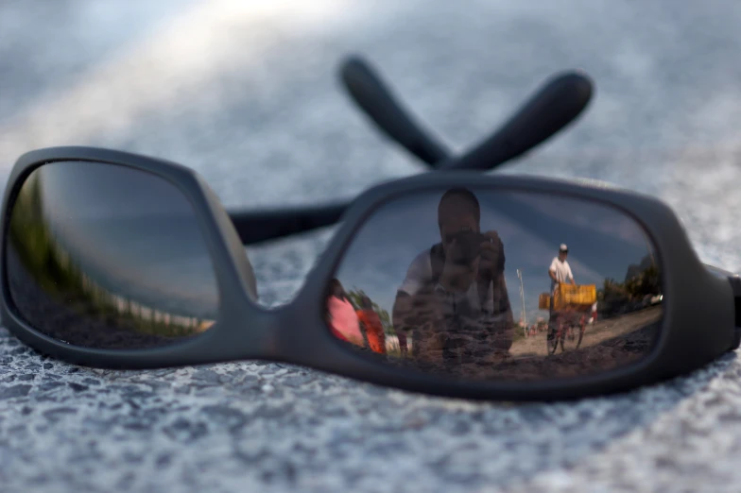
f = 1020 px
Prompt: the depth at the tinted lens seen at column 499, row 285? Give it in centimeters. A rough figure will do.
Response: 18 cm or so.

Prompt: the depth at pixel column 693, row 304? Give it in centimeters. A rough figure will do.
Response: 18 cm or so.

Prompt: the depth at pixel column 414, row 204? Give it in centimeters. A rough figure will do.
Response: 18 cm or so.

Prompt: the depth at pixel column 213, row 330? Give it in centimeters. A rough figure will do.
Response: 18 cm or so.

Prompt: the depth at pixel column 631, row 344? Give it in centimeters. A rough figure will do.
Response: 18 cm or so.

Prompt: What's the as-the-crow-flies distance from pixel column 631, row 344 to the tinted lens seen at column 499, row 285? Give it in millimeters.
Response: About 25 mm.

